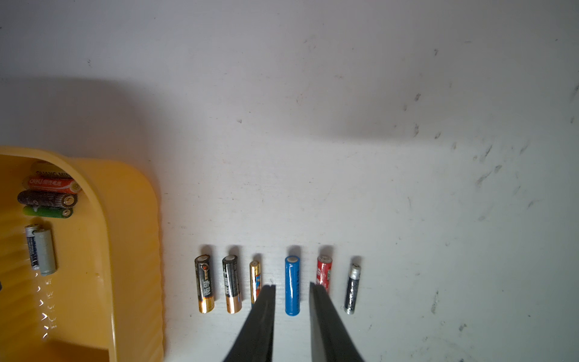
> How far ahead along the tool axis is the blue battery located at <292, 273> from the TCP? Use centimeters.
I'd say 6 centimeters.
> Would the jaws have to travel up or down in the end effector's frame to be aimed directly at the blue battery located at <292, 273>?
Move the gripper down.
